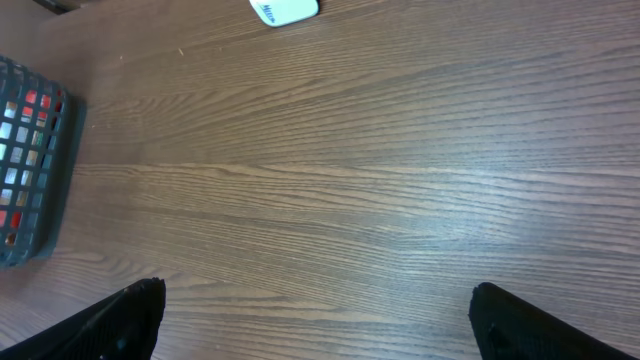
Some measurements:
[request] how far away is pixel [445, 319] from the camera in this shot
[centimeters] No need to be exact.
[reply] Around 32 cm.
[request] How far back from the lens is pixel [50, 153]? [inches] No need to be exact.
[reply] 24 in, roughly.
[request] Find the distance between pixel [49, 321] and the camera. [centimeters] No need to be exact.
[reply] That's 59 cm.
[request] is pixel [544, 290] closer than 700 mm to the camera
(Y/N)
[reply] Y
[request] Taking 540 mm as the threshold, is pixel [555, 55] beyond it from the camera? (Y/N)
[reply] N
